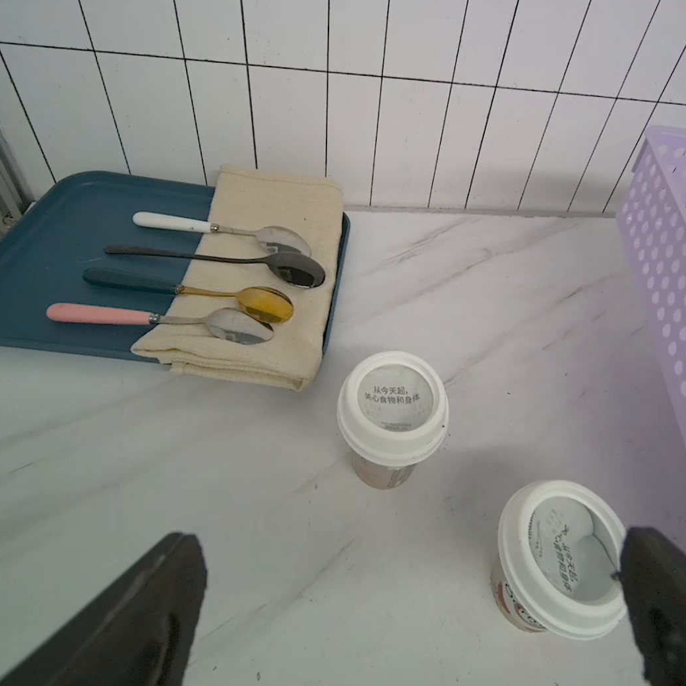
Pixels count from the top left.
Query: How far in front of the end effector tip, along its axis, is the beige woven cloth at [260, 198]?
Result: 0.401 m
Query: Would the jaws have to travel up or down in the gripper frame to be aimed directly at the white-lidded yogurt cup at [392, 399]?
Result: Down
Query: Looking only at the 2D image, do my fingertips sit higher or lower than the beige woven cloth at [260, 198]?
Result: Lower
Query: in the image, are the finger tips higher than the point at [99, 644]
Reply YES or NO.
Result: YES
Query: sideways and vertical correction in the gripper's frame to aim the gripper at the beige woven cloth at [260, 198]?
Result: Left by 0.144 m, then down by 0.040 m
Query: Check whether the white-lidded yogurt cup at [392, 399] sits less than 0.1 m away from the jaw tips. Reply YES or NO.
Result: NO
